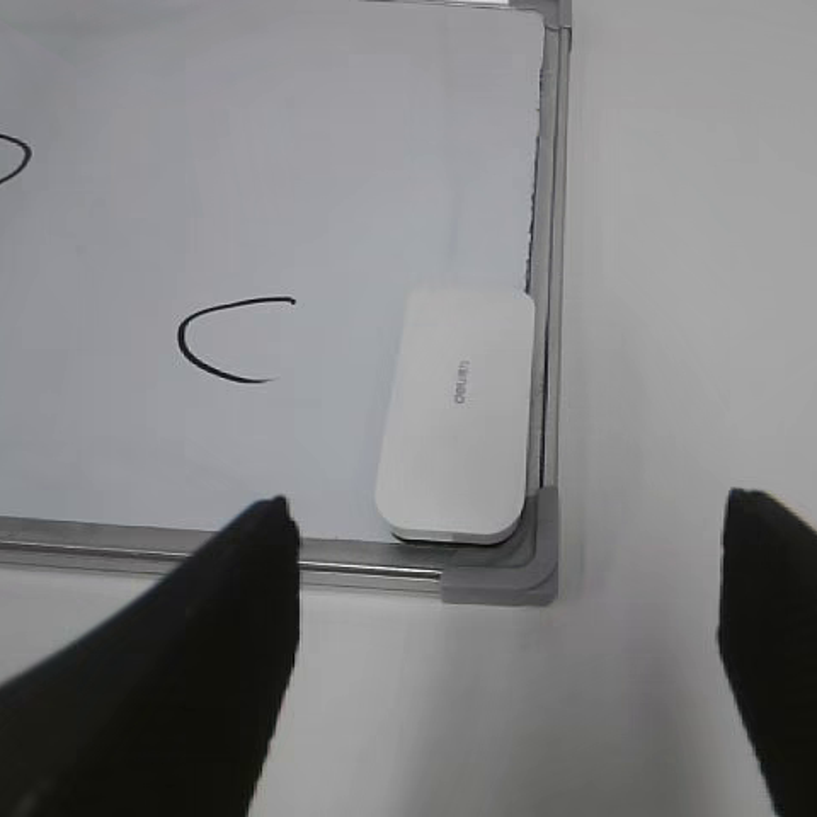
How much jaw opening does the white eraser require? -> ~2.4 inches
